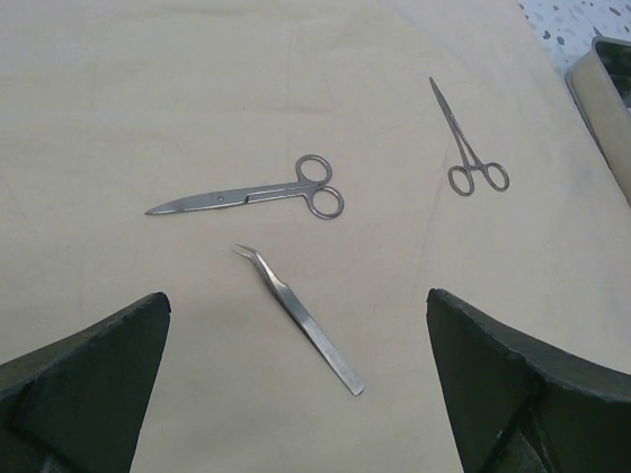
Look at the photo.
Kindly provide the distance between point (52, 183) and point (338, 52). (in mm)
252 millimeters.

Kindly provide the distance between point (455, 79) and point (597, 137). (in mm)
178 millimeters.

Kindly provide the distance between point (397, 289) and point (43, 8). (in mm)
318 millimeters.

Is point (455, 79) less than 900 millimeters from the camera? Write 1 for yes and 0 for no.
1

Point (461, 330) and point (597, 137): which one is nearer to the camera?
Point (461, 330).

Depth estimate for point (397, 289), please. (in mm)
309 millimeters.

